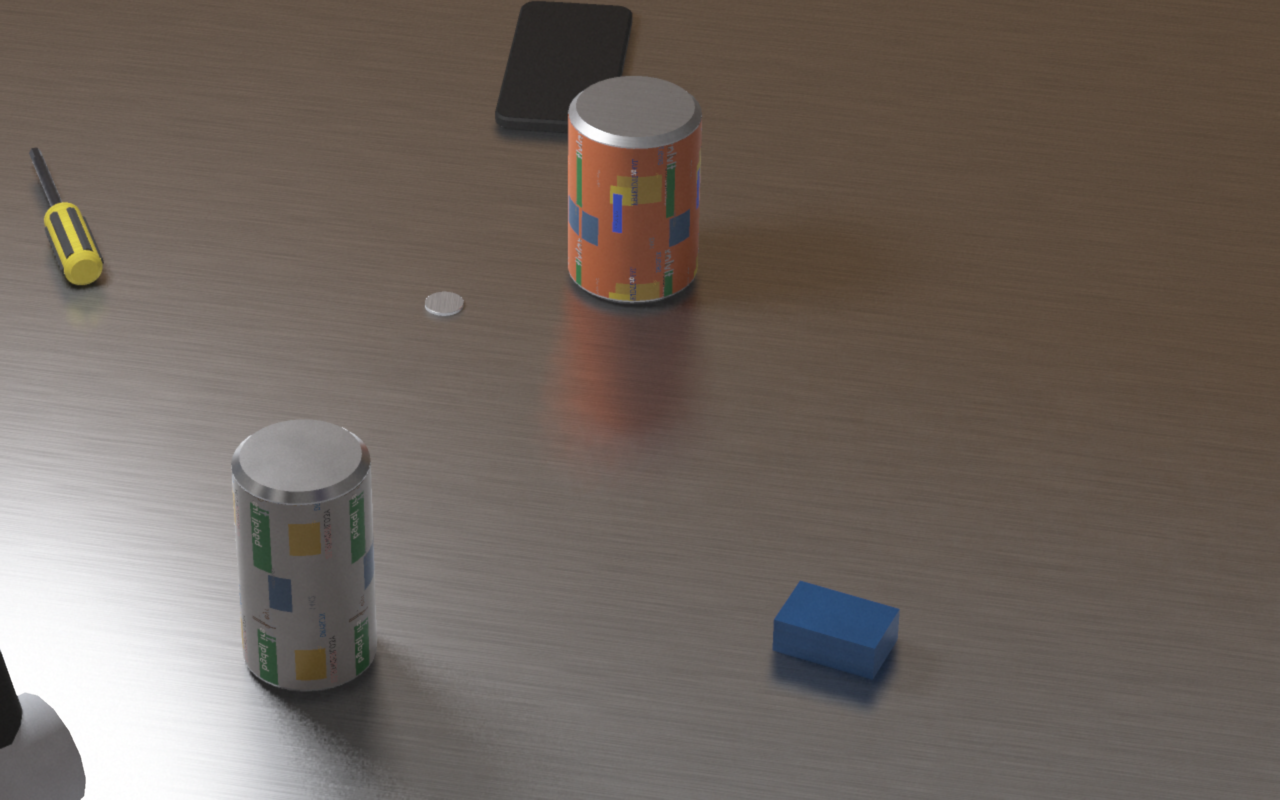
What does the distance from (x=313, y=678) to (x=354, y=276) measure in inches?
14.60

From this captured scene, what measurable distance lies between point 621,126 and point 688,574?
28.2cm

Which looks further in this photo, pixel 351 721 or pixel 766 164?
pixel 766 164

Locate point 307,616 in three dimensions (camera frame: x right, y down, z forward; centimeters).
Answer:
(-15.9, 10.4, 175.0)

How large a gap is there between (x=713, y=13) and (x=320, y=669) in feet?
2.323

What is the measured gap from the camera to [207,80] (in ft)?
7.406

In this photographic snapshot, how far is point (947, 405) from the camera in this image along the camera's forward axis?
1.987m

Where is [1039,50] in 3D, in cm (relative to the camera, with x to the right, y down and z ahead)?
(25.1, -22.0, 230.3)

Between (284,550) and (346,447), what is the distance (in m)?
0.058

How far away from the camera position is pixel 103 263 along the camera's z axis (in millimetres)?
2068

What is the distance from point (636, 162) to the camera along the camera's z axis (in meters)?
2.004

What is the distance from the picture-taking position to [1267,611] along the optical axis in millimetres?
1845

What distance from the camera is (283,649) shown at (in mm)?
1764

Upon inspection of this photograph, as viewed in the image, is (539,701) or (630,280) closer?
(539,701)

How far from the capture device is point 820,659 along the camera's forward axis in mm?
1804

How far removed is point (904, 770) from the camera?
1.742 m

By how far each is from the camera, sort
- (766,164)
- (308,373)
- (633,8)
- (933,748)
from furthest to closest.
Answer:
1. (633,8)
2. (766,164)
3. (308,373)
4. (933,748)
